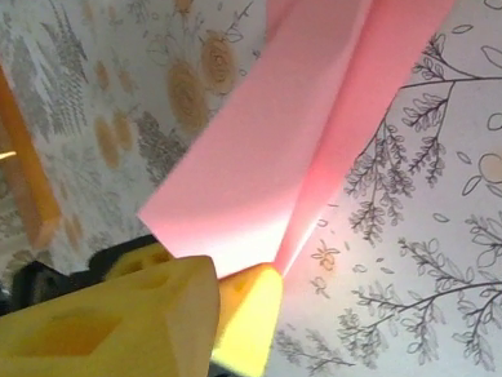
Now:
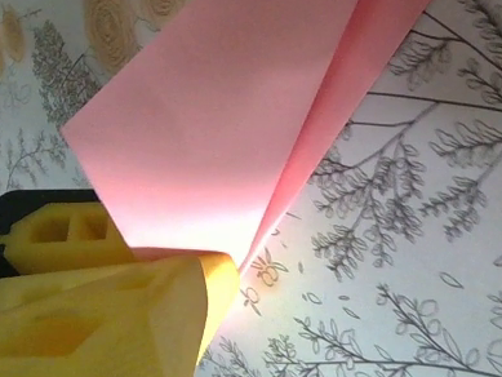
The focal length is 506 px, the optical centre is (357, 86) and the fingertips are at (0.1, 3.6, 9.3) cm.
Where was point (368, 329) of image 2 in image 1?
[401, 279]
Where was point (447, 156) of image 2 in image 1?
[414, 125]
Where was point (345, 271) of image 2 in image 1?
[375, 237]
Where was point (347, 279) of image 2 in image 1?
[378, 243]
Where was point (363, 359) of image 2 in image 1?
[403, 307]
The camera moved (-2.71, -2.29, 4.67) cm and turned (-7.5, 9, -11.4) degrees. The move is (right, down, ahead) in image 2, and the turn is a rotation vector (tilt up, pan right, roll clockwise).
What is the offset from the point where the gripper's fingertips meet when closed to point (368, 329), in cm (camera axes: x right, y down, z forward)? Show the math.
Match in image 1: (401, 279)
Lens distortion: small
Corrected for the turn = (401, 279) rotated by (7.5, -9, 11.4) degrees = (290, 204)
Shift in y = 204 - 329 = -125 px
Pixels from centre = 204 - 86 = 118 px
Depth = (focal length × move down - pixels from centre × move ahead) / shift = (506 × (-2.29) - 118 × 4.67) / (-125) = (-1158.74 - 551.06) / (-125) = -1709.8 / (-125) = 13.7 cm
Right of the camera = (x - centre x) × depth / focal length = (368 - 357) × 13.7 / 506 = 0.3 cm
Down from the camera = (y - centre y) × depth / focal length = (329 - 86) × 13.7 / 506 = 6.6 cm
Offset = (right, down, depth) - fingertips = (0.3, 6.6, 13.7) - (0.1, 3.6, 9.3) = (0.2, 3.0, 4.4) cm
Between the fingers? no
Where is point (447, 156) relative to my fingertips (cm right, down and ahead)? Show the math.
Match in image 1: (414, 125)
Lens distortion: small
Corrected for the turn = (414, 125) rotated by (7.5, -9, 11.4) degrees = (332, 61)
Shift in x = 332 - 447 = -115 px
Pixels from centre = 332 - 357 = -25 px
Depth = (focal length × move right - pixels from centre × move ahead) / shift = (506 × (-2.71) - (-25) × 4.67) / (-115) = (-1371.26 - (-116.75)) / (-115) = -1254.51 / (-115) = 10.9 cm
Right of the camera = (x - centre x) × depth / focal length = (447 - 357) × 10.9 / 506 = 1.9 cm
Down from the camera = (y - centre y) × depth / focal length = (156 - 86) × 10.9 / 506 = 1.5 cm
Offset = (right, down, depth) - fingertips = (1.9, 1.5, 10.9) - (0.1, 3.6, 9.3) = (1.8, -2.1, 1.6) cm
Between the fingers? no
